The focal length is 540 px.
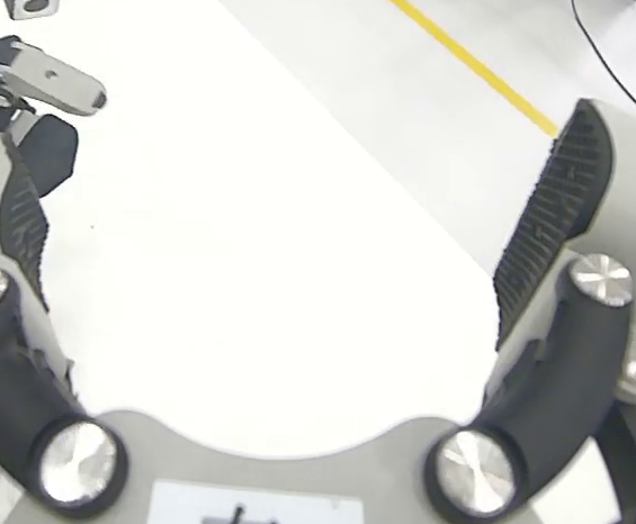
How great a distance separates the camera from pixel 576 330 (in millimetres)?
81

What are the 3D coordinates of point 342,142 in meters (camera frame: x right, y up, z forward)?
(0.034, 0.142, 0.644)

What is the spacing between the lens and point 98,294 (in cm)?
46.0

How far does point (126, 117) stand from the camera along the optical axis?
547 millimetres

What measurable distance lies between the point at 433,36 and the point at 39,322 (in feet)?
8.05

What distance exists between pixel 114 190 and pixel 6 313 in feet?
1.50

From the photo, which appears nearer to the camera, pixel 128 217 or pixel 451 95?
pixel 128 217

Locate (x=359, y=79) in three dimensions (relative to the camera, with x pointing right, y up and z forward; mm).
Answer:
(173, 669, 1942)

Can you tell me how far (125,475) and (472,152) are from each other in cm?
203.4

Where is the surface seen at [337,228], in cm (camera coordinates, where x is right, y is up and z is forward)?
(2.2, 3.6, 58.4)

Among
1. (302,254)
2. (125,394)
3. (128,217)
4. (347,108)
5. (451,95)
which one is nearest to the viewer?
(125,394)

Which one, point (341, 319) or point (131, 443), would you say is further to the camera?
point (341, 319)

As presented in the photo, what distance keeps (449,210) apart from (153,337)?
1.46 metres

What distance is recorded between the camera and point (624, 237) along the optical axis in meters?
0.09

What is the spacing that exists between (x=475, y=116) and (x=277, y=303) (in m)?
1.79

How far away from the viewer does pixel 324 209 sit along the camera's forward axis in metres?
0.59

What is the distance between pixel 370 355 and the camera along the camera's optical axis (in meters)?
0.54

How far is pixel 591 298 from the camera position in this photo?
83 millimetres

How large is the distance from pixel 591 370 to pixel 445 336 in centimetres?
50.6

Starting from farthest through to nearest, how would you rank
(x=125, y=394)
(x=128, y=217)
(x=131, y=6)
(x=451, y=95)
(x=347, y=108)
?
(x=451, y=95), (x=347, y=108), (x=131, y=6), (x=128, y=217), (x=125, y=394)

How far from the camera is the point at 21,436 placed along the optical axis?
0.07 meters

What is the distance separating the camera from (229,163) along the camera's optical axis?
22.49 inches
